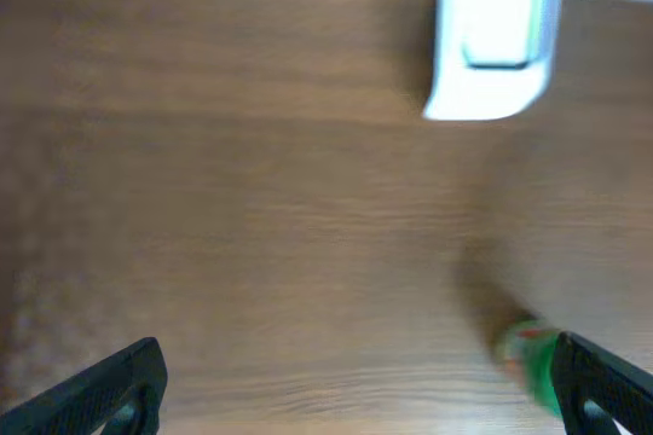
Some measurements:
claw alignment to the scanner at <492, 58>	11cm right / 5cm up
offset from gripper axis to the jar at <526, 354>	14cm right / 18cm down
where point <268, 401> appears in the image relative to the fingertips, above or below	below
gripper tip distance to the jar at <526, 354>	29cm
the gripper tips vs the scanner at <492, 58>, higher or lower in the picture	lower
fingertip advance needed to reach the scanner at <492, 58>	28cm
